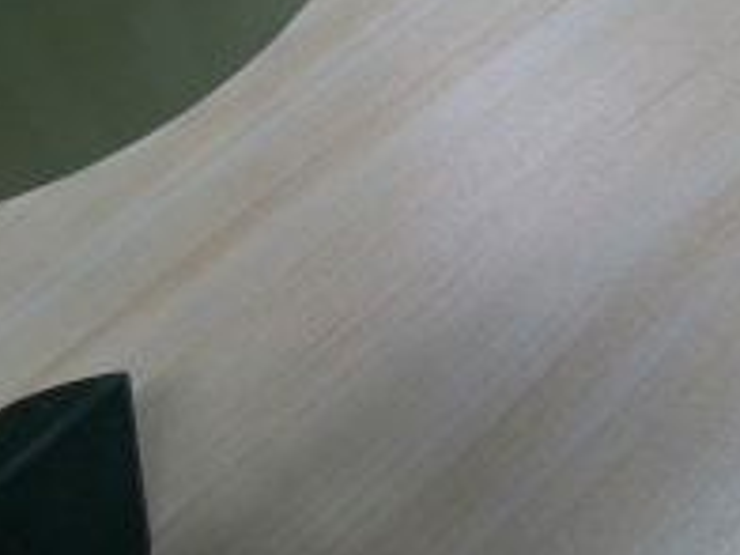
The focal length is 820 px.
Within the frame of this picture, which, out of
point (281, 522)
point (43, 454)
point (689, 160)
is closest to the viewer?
point (43, 454)

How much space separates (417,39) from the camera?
13.8cm

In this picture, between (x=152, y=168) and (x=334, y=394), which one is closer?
(x=334, y=394)

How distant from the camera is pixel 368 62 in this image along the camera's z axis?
13.7cm

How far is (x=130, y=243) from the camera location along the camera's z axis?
0.404ft

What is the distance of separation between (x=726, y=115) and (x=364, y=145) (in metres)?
0.06

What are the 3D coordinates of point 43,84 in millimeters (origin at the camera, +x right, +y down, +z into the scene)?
(-43, -25, 117)

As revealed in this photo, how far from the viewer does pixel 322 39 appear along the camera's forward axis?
14.0cm

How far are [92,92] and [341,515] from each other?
0.07 metres

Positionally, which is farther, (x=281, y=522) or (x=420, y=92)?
(x=420, y=92)

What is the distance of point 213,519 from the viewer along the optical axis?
101mm

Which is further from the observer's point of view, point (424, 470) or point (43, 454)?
point (424, 470)

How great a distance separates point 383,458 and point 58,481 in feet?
0.14

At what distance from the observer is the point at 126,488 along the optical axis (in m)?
0.08

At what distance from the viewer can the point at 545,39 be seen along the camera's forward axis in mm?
136

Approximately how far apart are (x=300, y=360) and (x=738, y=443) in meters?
0.06

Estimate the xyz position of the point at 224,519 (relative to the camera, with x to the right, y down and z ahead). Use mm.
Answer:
(-17, 30, 100)

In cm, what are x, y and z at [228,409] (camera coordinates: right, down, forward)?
(-1.8, 1.7, 10.8)

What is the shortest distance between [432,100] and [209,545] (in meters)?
0.07

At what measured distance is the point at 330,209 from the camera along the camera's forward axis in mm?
123

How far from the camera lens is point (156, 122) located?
133 mm

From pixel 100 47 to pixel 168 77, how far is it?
0.01m

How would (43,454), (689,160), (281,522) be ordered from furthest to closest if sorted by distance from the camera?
(689,160) → (281,522) → (43,454)
